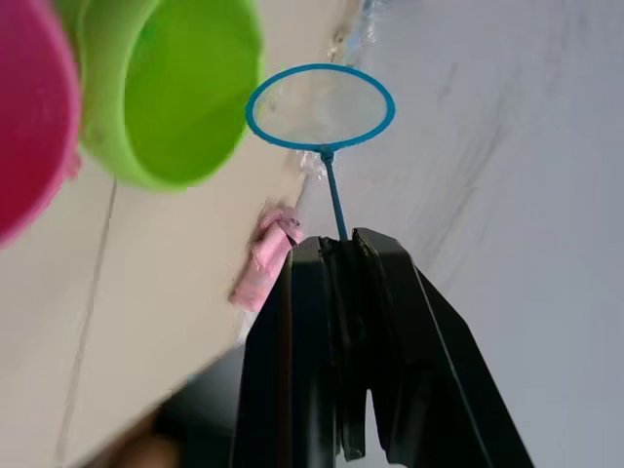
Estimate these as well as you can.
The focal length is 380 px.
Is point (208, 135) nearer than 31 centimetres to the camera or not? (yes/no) Yes
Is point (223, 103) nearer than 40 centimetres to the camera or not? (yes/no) Yes
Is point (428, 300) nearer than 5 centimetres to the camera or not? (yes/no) No
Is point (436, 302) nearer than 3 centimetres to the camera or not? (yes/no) No
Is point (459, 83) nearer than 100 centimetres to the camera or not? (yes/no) Yes
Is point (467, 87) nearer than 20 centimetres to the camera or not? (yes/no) No
